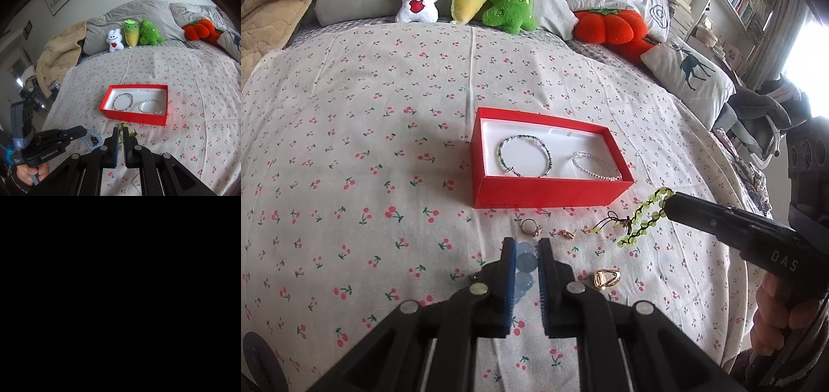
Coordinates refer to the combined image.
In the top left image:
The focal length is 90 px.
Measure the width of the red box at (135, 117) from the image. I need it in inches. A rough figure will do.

~4 in

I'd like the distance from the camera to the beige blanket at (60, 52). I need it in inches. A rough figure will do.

~27 in

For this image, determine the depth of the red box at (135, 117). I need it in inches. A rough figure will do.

~9 in

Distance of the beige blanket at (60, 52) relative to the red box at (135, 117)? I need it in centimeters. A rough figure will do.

~97 cm

